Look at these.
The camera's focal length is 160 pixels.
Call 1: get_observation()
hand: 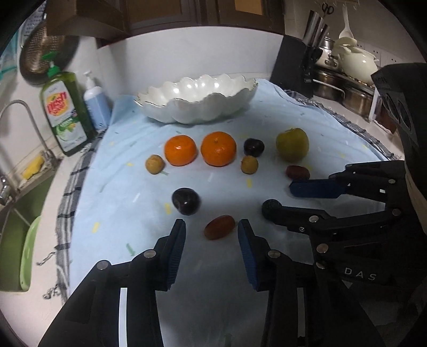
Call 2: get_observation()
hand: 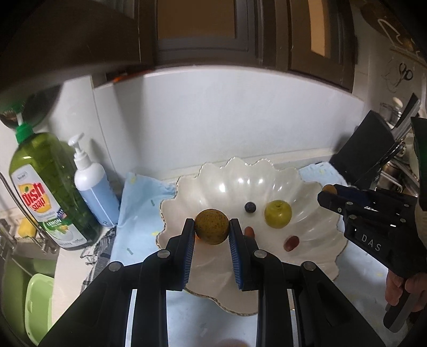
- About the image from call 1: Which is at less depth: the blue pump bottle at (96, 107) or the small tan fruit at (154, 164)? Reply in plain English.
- The small tan fruit, it seems.
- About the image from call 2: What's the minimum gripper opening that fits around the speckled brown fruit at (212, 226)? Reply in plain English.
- 24 millimetres wide.
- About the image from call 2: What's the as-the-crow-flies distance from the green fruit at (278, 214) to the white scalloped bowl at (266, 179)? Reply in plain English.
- Looks like 95 millimetres.
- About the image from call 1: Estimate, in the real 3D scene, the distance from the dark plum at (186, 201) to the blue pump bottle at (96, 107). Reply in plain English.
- 380 millimetres or so.
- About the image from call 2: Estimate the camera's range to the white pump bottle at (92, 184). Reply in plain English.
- Depth: 207 millimetres.
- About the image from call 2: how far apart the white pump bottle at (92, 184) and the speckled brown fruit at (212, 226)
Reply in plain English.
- The distance is about 213 millimetres.
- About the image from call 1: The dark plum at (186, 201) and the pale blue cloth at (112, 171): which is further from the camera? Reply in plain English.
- The pale blue cloth is deeper.
